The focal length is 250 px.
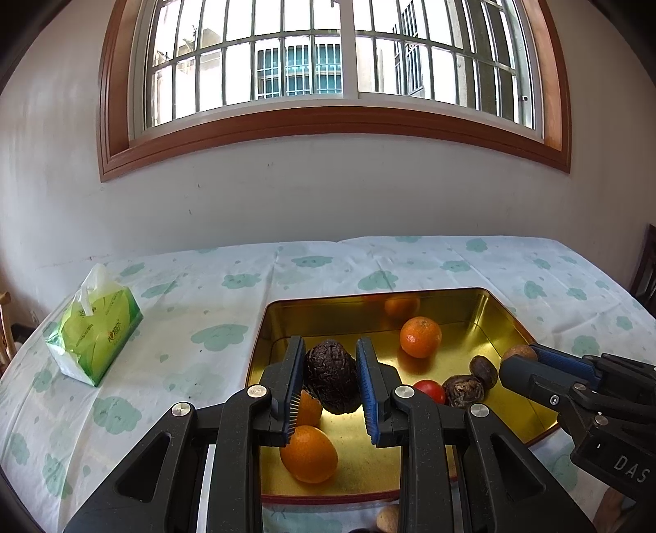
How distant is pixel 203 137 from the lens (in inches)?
19.05

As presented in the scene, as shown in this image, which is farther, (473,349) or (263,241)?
(263,241)

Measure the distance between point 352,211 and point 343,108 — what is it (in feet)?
0.832

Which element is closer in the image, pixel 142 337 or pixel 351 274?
pixel 142 337

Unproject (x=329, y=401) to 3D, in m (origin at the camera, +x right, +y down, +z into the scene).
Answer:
(0.000, 0.055, 0.102)

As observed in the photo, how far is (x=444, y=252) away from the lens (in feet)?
1.456

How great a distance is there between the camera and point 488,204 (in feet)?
1.931

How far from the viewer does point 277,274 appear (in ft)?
1.256

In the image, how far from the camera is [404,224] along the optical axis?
0.616m

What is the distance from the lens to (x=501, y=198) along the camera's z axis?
0.578 m

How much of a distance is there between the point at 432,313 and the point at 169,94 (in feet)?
3.323

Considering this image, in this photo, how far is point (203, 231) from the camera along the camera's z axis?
604mm

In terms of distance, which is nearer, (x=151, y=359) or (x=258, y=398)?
(x=258, y=398)

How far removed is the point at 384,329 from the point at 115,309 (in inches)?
12.79

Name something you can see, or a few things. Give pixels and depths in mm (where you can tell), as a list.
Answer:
- green tissue pack [96,334]
- dark wrinkled avocado [331,377]: 102 mm
- red tomato [430,390]
- cloud-print tablecloth [197,287]: 355 mm
- gold tin tray [483,304]: 243 mm
- small brown fruit [387,519]

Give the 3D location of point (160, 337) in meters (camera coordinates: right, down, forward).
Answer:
(-0.208, 0.073, 0.253)

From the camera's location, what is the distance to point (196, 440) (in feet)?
0.199

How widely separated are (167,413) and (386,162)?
0.607 m
